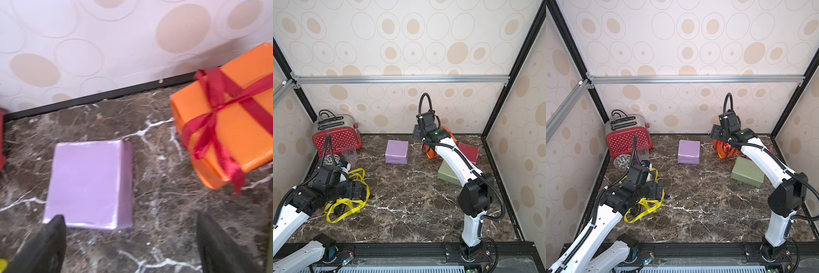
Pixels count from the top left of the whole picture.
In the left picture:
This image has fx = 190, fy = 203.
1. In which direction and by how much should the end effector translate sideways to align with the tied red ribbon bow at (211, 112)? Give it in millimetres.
113 mm right
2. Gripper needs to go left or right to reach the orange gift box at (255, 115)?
right
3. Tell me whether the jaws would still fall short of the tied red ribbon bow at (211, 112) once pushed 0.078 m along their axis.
yes
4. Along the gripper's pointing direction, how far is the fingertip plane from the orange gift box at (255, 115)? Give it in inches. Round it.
6 in
